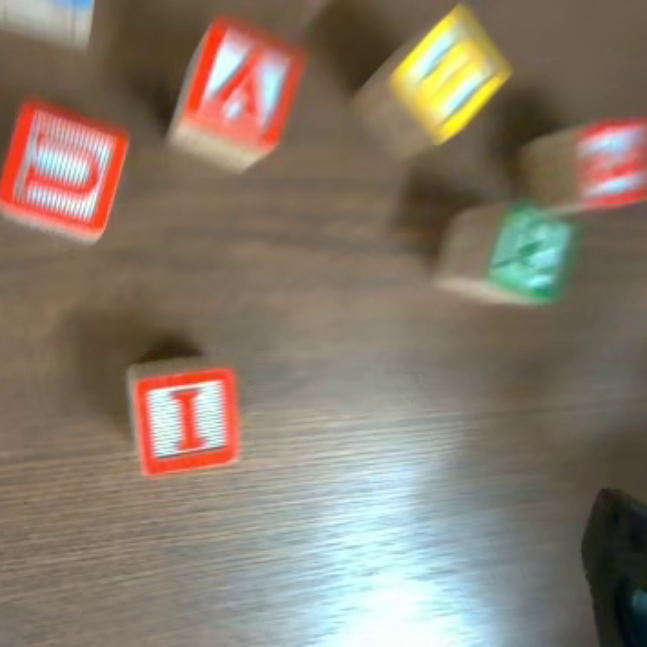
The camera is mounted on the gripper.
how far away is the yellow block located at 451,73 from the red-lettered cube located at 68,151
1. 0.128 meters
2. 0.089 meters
1
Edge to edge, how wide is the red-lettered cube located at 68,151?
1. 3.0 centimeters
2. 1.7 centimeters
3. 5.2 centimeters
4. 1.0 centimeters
1
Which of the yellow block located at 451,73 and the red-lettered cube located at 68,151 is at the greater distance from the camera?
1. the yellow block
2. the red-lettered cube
1
